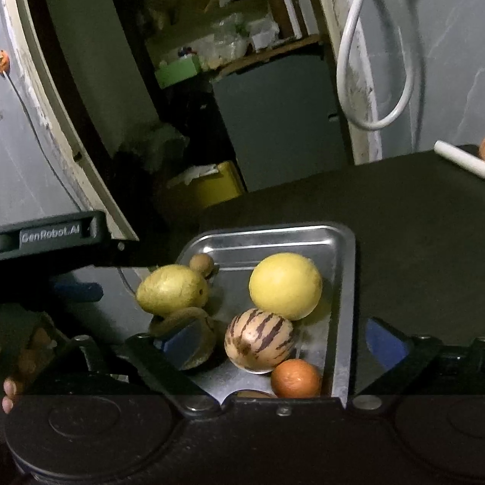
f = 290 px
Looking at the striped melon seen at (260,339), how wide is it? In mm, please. Looks like 49 mm.
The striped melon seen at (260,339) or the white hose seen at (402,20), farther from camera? My answer is the white hose.
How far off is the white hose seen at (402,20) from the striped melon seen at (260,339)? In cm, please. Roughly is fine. Close to 65 cm.
